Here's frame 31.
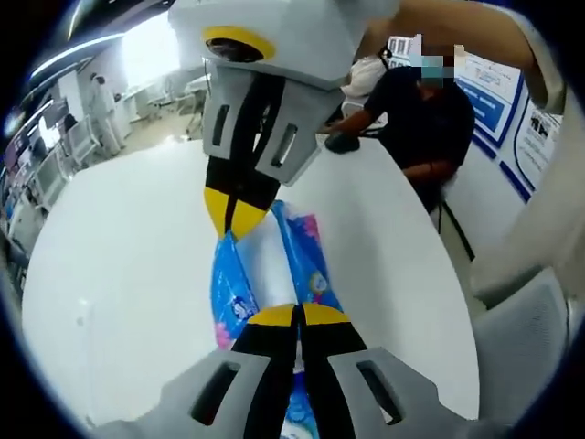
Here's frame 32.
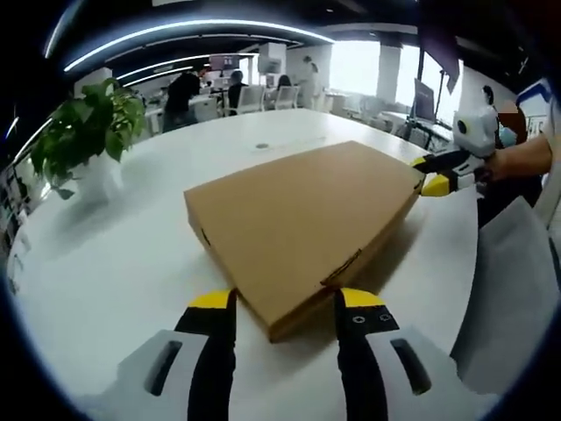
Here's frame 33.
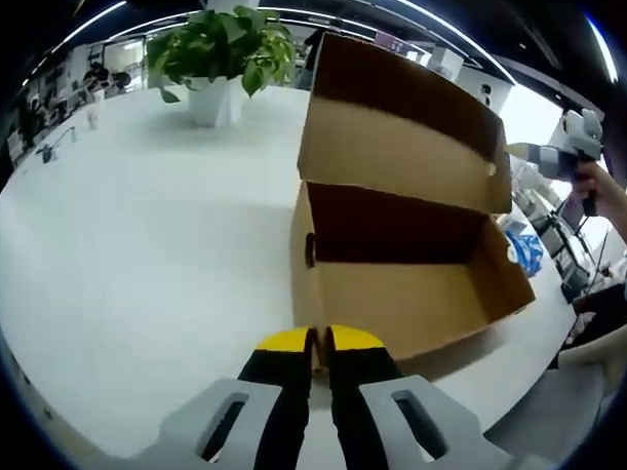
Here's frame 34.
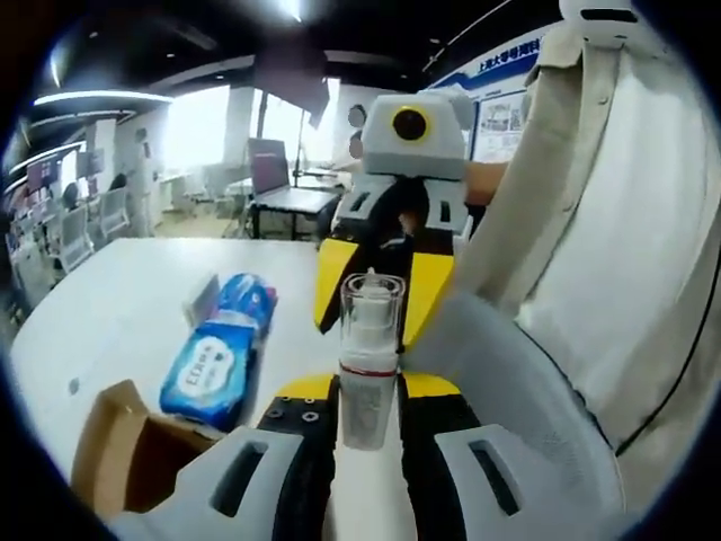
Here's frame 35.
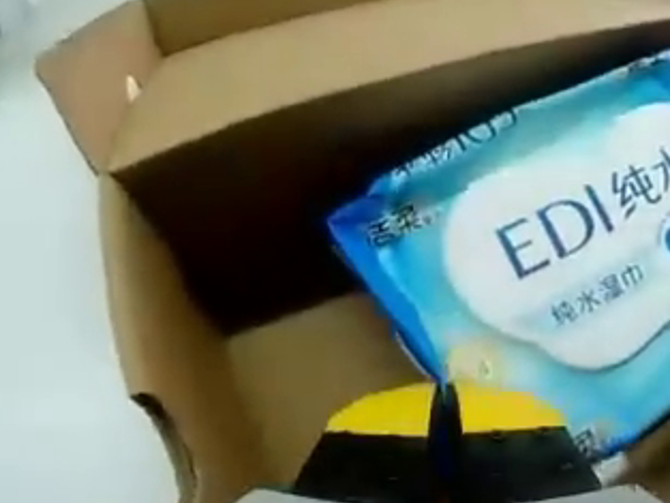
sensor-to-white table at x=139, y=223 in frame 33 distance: 22.0 cm
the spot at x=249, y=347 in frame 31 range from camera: 6.1 cm
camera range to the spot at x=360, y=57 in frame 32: 354.7 cm
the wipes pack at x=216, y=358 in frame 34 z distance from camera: 26.5 cm
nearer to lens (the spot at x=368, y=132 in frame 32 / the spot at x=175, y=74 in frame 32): the spot at x=368, y=132 in frame 32
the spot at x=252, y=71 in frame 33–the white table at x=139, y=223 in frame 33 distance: 31.4 cm
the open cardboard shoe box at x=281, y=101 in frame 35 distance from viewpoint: 12.2 cm
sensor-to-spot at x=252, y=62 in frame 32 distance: 467.8 cm
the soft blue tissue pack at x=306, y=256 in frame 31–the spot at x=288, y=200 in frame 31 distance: 16.3 cm
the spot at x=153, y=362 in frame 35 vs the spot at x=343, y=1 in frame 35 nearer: the spot at x=153, y=362 in frame 35
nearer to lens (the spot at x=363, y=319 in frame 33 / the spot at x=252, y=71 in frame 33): the spot at x=363, y=319 in frame 33
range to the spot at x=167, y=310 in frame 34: 36.6 cm
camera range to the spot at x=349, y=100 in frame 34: 364.4 cm
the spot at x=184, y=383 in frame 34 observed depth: 21.1 cm
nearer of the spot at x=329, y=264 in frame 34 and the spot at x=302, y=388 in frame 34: the spot at x=302, y=388 in frame 34
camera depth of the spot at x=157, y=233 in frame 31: 23.5 cm
